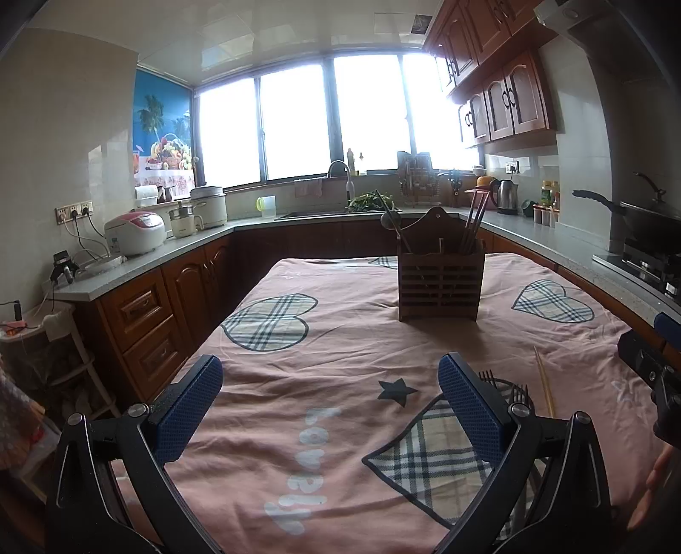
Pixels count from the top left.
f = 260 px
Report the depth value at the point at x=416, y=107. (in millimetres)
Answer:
The z-distance from the camera to the point at x=416, y=107 is 1864mm.
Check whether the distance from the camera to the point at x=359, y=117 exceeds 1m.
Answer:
yes
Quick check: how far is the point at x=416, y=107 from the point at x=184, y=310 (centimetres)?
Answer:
The Euclidean distance from the point at x=416, y=107 to the point at x=184, y=310 measures 234.4cm.
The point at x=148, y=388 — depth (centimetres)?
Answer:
Along the camera's viewing axis, the point at x=148, y=388 is 83.2cm out.
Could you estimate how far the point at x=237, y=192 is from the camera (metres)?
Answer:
The point at x=237, y=192 lies at roughly 2.144m from the camera.
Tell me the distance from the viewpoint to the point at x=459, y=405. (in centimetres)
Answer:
In this image, the depth of the point at x=459, y=405 is roughly 8.5cm.
